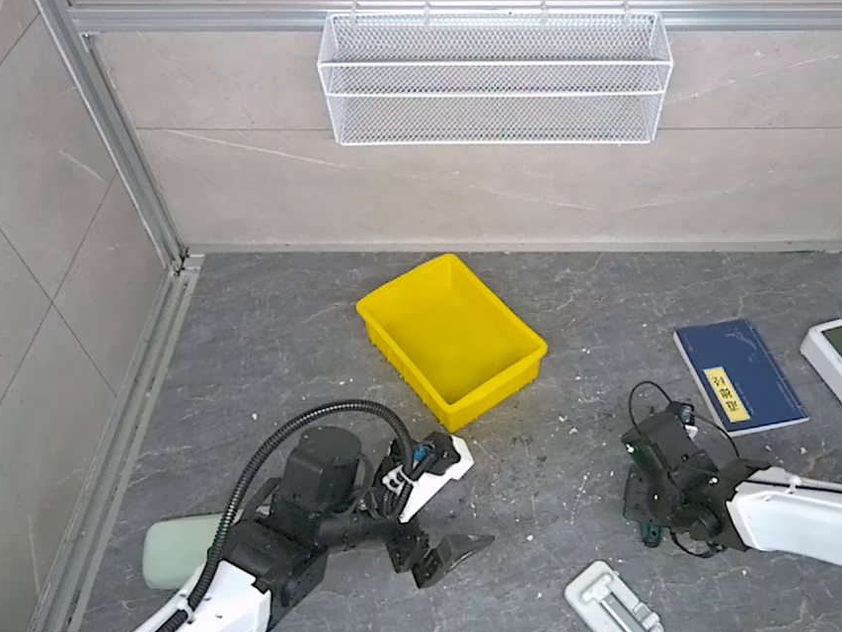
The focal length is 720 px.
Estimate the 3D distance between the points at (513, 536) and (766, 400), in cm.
42.0
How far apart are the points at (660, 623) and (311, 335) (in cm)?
64.4
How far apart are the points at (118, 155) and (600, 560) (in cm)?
89.8
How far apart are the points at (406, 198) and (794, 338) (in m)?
0.656
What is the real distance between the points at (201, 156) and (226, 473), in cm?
49.3
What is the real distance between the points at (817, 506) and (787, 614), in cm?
35.7
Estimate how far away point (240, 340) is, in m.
1.116
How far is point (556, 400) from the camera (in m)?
1.046
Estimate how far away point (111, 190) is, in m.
1.089
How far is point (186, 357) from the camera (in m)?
1.094
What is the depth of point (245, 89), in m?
1.038
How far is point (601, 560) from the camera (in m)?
0.882
